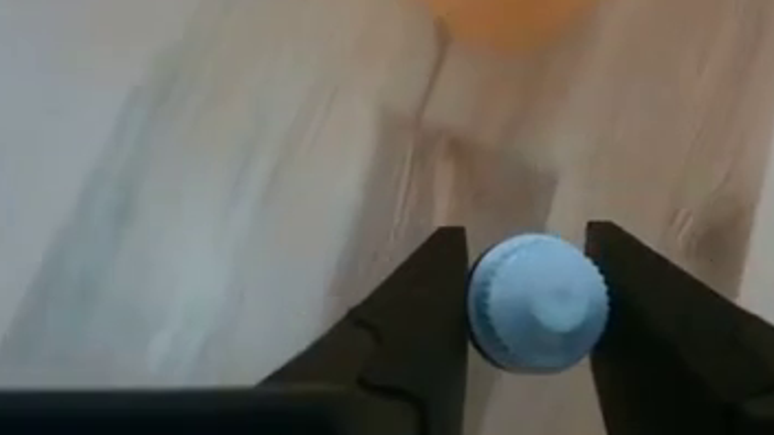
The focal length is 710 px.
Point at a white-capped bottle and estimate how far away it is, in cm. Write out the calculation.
Location: (535, 304)
Endpoints: (537, 233), (537, 372)
Size in pixels = 372 − 233 = 139 px
Physical size ≈ 1.7 cm
Depth = focal length × physical size / size in pixels = 710 × 1.7 / 139 = 8.7 cm
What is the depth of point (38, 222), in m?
0.136
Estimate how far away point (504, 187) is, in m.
0.151
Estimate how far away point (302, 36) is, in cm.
15.5
